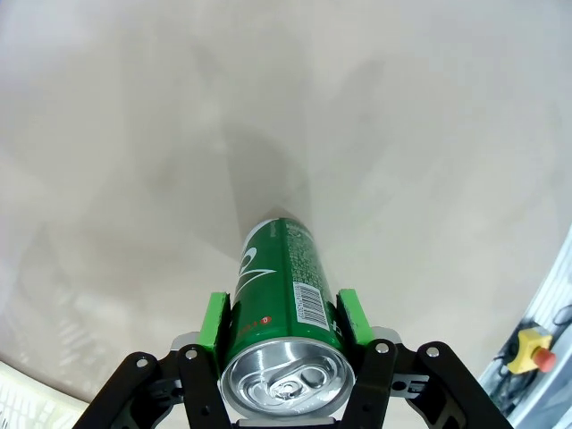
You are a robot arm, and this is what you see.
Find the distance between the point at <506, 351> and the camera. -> 0.480 m
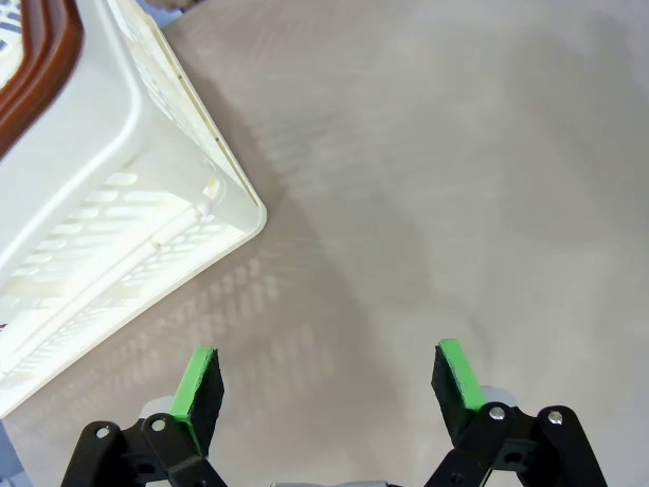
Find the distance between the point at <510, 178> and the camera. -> 0.251 m
